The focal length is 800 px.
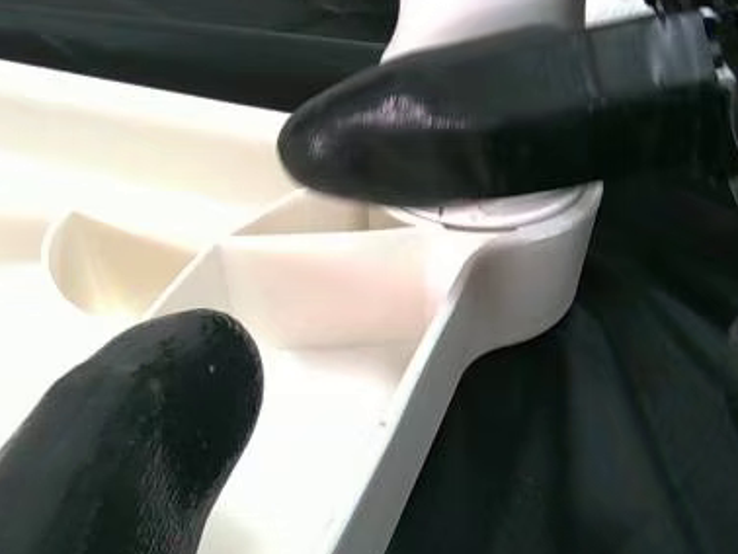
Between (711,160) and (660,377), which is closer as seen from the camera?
(711,160)

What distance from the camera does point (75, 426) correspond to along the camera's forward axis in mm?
69

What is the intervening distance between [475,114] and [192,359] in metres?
0.06

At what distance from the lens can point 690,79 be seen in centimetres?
10.7

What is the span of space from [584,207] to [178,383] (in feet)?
0.33

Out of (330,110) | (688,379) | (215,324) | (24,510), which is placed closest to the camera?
(24,510)

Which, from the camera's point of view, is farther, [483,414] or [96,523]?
[483,414]

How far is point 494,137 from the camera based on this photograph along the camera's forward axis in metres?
0.12

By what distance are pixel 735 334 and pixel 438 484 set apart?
83 mm

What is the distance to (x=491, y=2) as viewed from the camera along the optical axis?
0.453 feet

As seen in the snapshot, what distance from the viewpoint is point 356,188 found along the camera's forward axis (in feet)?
0.45

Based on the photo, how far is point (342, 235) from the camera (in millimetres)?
164

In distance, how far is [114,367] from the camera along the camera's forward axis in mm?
78

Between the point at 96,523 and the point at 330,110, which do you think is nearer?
the point at 96,523

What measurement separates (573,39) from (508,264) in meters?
0.06

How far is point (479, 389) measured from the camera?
18.1cm

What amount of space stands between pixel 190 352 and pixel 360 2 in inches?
5.68

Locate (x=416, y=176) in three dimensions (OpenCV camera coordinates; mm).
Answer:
(8, -16, 127)

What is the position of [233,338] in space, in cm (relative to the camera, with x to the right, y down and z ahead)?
(-1.6, 0.7, 9.5)

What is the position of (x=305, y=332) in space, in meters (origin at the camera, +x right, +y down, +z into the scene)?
(-0.013, 0.012, 0.169)

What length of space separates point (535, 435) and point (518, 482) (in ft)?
0.04

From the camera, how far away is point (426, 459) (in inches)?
6.46

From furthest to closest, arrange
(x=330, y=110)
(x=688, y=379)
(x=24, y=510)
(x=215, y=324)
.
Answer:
(x=688, y=379) → (x=330, y=110) → (x=215, y=324) → (x=24, y=510)
